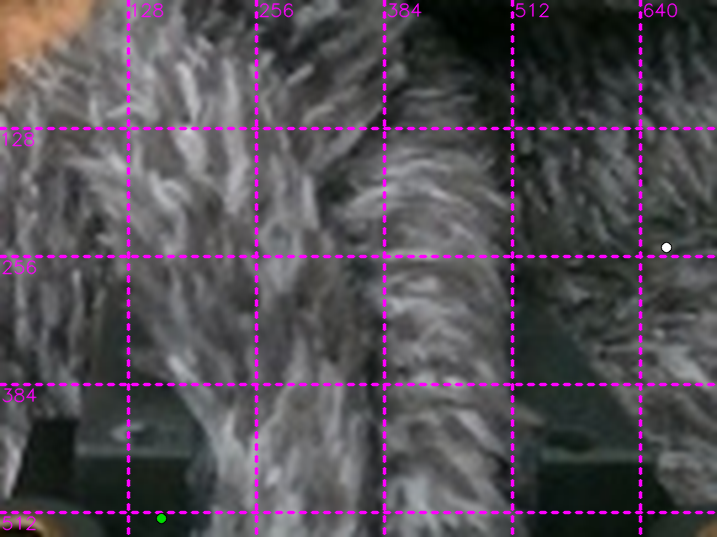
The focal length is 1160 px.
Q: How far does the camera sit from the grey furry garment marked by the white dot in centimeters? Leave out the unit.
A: 11.8
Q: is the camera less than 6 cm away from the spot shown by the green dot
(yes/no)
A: no
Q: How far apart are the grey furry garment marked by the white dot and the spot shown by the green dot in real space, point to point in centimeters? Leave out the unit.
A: 6.4
